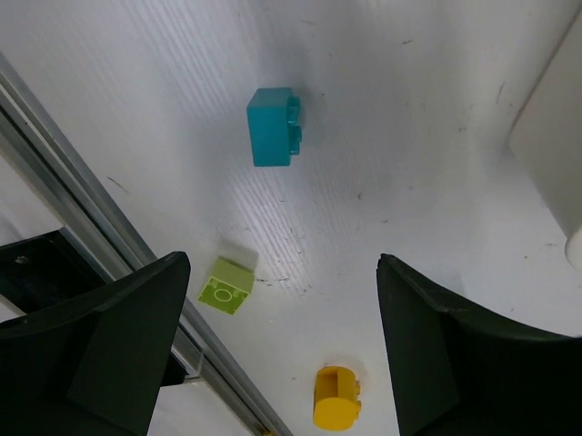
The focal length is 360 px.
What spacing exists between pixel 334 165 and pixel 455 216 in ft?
0.280

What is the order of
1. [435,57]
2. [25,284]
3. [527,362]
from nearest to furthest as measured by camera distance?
[527,362] < [435,57] < [25,284]

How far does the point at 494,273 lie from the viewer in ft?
0.825

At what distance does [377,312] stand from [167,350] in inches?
7.77

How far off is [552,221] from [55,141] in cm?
31.7

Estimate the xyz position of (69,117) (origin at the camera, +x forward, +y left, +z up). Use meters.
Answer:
(0.213, 0.133, 0.062)

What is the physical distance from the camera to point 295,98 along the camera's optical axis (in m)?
0.189

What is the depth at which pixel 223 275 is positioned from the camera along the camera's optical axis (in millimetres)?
255

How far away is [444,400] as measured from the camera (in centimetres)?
7.7

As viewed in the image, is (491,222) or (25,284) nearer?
(491,222)

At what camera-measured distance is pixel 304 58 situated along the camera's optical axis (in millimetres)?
181

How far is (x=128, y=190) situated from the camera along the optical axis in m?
0.240

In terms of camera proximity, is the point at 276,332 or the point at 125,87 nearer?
the point at 125,87

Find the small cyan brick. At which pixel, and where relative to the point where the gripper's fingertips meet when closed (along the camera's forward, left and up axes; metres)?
(273,127), offset (0.022, 0.002, 0.062)

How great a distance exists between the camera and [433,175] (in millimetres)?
212

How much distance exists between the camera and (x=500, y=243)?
0.773 feet

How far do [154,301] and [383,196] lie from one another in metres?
0.154

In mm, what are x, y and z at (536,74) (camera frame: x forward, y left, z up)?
(174, -121, 72)
